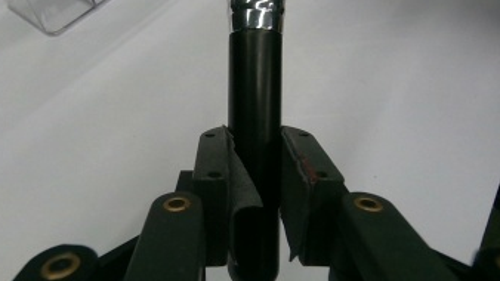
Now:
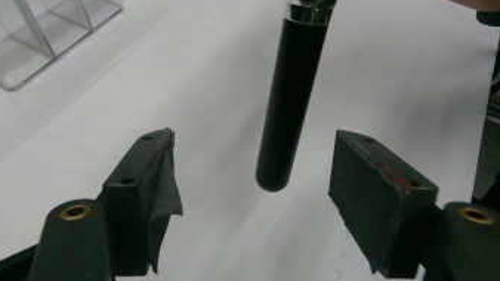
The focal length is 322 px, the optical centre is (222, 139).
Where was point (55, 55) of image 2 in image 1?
[95, 3]
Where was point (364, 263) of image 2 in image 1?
hidden
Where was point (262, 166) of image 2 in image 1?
moved
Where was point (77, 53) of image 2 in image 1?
[116, 3]
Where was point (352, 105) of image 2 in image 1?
[390, 81]
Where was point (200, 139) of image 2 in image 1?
hidden
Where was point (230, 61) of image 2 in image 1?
hidden
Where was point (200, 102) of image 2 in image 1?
hidden
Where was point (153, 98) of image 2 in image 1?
[191, 55]
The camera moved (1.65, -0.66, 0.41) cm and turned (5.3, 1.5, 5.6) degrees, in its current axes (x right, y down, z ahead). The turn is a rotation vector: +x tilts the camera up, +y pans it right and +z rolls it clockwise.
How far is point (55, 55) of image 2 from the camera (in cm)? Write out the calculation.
Same point in image 1: (95, 3)
Lens distortion: small
Without the rotation = (95, 3) rotated by (-5.3, -1.5, -5.6) degrees = (78, 49)
Shift in x = 78 - 55 = 23 px
Pixels from centre = 78 - 222 = -144 px
Depth = (focal length * move right - pixels from centre * move ahead) / shift = (322 * 1.65 - (-144) * 0.41) / 23 = (531.3 - (-59.04)) / 23 = 590.34 / 23 = 25.7 cm
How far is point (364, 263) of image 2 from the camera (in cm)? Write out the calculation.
Same point in image 1: hidden, so can't triangulate
Depth by eye ~ 16.9 cm
